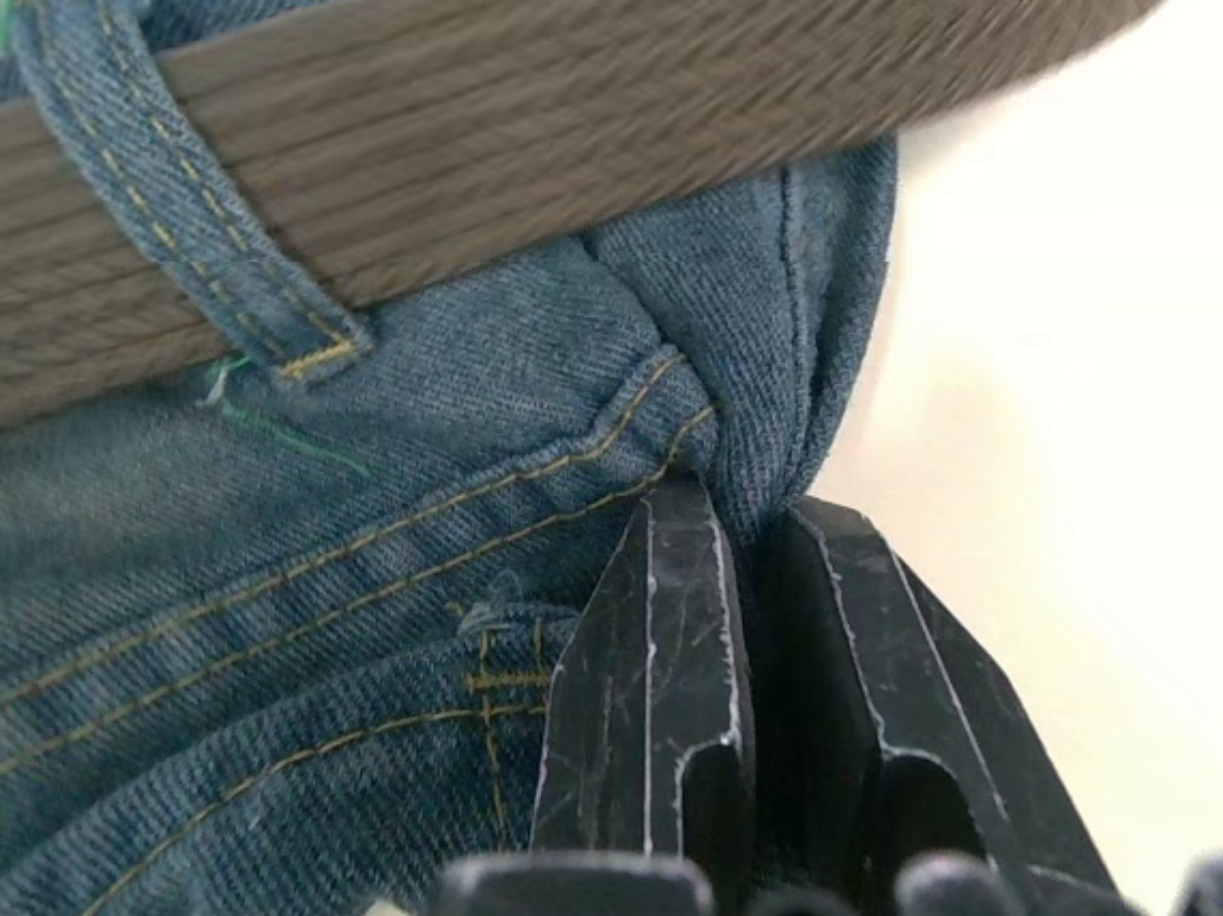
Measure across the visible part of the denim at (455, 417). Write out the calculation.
Actual size ≈ 9.2 cm
Edge pixels: (50, 417), (840, 417)
Size in pixels = 840 − 50 = 790 px
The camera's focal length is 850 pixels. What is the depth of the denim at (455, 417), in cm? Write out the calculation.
Depth = focal length × actual size ÷ size in pixels = 850 × 9.2 ÷ 790 = 9.9 cm
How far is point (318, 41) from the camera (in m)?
0.087
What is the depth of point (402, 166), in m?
0.091
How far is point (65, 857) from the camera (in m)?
0.082
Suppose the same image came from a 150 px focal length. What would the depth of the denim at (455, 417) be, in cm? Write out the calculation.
Depth = focal length × actual size ÷ size in pixels = 150 × 9.2 ÷ 790 = 1.7 cm
